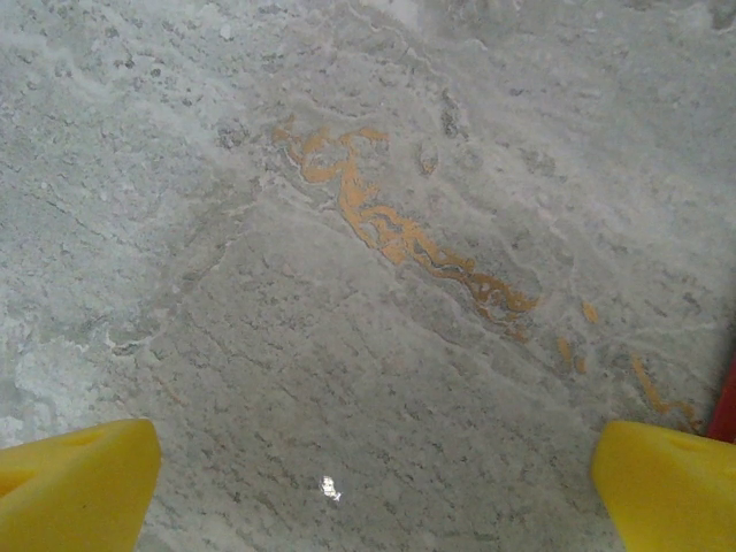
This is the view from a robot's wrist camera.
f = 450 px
Estimate how far from the lens the spot at x=147, y=460 is. Report lengths in cm.
about 9.0 cm
Out of the spot at x=110, y=238 and the spot at x=695, y=523, which one is the farther away?
the spot at x=110, y=238
What is the depth value of the spot at x=166, y=415, in cm?
about 11.2 cm
What is the depth value of the spot at x=115, y=170, in cm?
about 11.6 cm
How far does the camera sit from the spot at x=253, y=174, in cm?
about 10.8 cm
how far away is the spot at x=192, y=518 from the camera in this shot
Report lengths in cm.
about 11.0 cm
Estimate, in the real 3D scene, the distance from the spot at x=115, y=170 to the spot at x=147, y=460. Report lengths in cm.
about 7.3 cm
